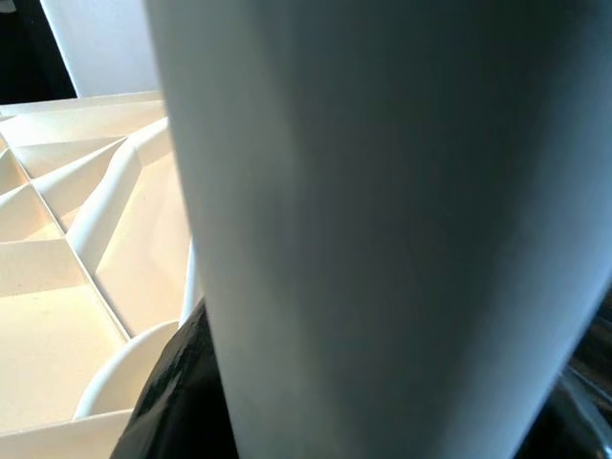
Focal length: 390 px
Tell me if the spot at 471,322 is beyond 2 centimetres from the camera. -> Yes
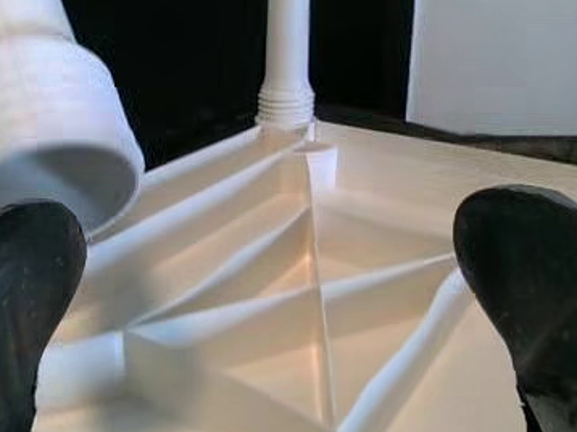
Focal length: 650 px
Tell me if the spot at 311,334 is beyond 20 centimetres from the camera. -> Yes
